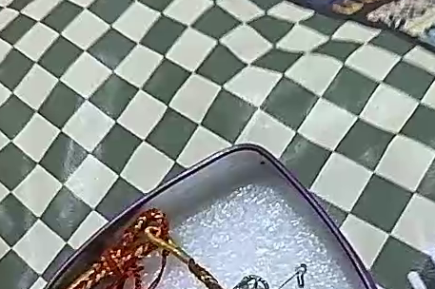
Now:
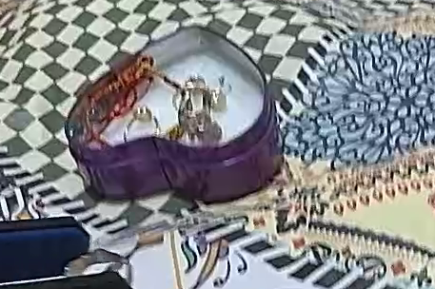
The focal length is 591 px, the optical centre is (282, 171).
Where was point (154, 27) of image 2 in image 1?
[177, 84]
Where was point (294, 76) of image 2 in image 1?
[433, 244]
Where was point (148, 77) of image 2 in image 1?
[160, 250]
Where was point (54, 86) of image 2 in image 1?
[10, 199]
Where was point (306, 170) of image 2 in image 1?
out of view
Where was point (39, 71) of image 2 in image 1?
out of view
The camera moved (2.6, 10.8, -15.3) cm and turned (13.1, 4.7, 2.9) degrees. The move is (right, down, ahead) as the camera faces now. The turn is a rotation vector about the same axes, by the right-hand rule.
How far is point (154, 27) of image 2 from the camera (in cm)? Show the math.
Match in image 1: (177, 84)
Lens distortion: too large to triangulate
Depth ≈ 35.4 cm
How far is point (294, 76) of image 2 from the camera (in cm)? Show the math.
Match in image 1: (433, 244)
Lens distortion: small
Without the rotation = (433, 244) rotated by (-13.1, -4.7, -2.9) degrees = (396, 378)
Disparity in y = 378 - 76 = 302 px
Pixels from centre = 378 - 171 = 207 px
Depth = (focal length × move down - pixels from centre × move ahead) / disparity = (591 × 10.8 - 207 × (-15.3)) / 302 = (6382.8 - (-3167.1)) / 302 = 9549.9 / 302 = 31.6 cm
